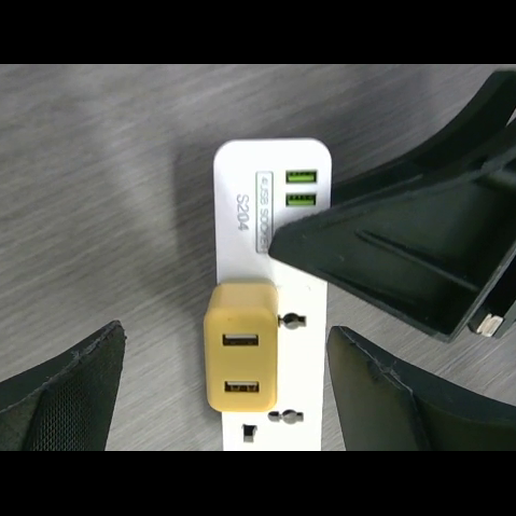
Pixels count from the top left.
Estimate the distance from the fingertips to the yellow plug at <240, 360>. 1.0 cm
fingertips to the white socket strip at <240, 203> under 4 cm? no
